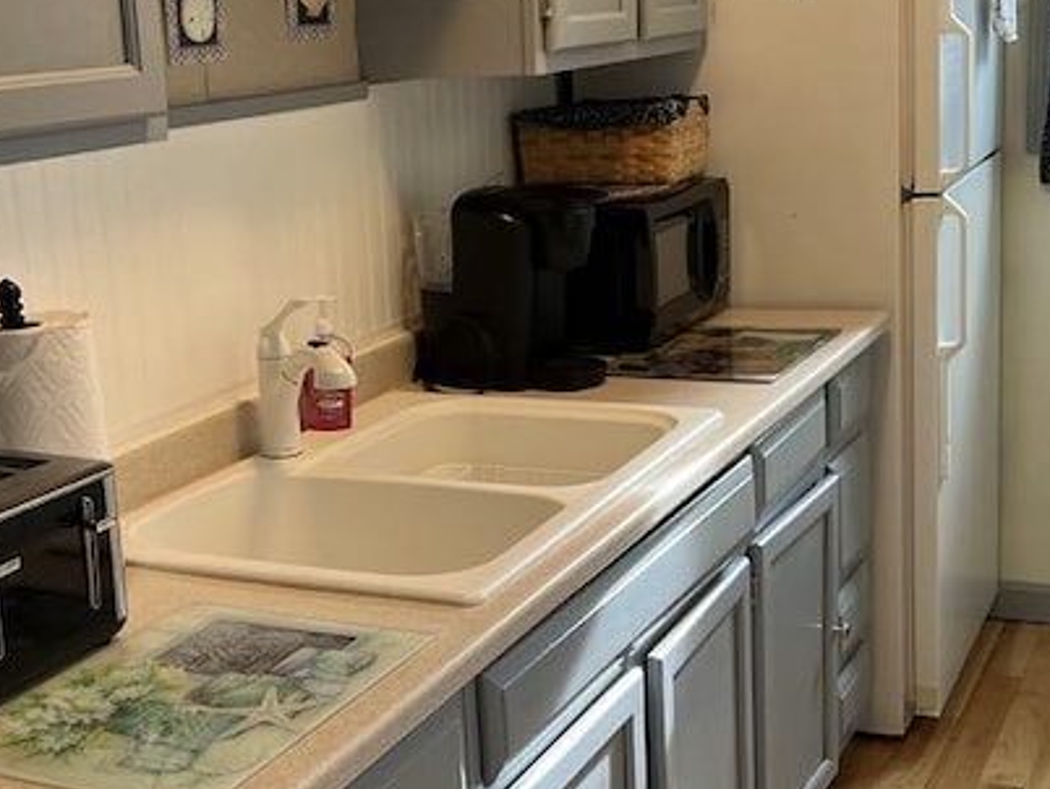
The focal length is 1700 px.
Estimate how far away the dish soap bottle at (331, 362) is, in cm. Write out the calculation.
Edges: (324, 306), (313, 433)
Real size ≈ 18.5 cm
Apparent size = √((324 - 313)² + (433 - 306)²) = 127 px
Distance from the camera = focal length × real size / apparent size = 1700 × 18.5 / 127 = 247.6 cm
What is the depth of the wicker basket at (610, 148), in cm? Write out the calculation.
Edges: (512, 152), (709, 138)
Real size ≈ 36.9 cm
Apparent size = √((709 - 512)² + (152 - 138)²) = 197 px
Distance from the camera = focal length × real size / apparent size = 1700 × 36.9 / 197 = 318.4 cm
